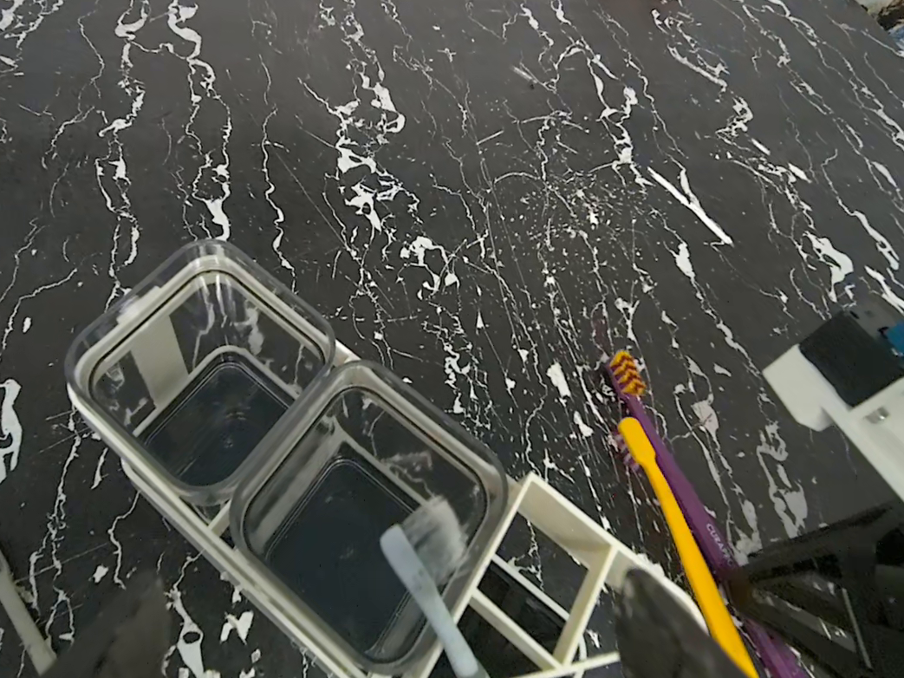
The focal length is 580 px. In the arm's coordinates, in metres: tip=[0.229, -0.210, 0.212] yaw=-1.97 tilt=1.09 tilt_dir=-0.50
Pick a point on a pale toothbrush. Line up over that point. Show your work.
Pale toothbrush: pixel (446, 622)
Going straight down, the gripper lands at: (314, 670)
Gap right in the image ≈ 0.030 m
Gap up in the image ≈ 0.006 m
Image right, in the arm's axes = (cos(yaw), sin(yaw)) = (cos(-1.97), sin(-1.97)) = (-0.389, -0.921)
Image up, in the arm's axes = (-sin(yaw), cos(yaw)) = (0.921, -0.389)
Move = gap right · image right + gap up · image up = 0.030 · (-0.389, -0.921) + 0.006 · (0.921, -0.389) = (-0.006, -0.030) m
Goal = tip + move = (0.229, -0.210) + (-0.006, -0.030) = (0.223, -0.240) m
Distance to move = √((-0.006)² + (-0.030)²) = 0.031 m
Lined up already (within 0.02 m)? 0.031 ≥ 0.02, so no
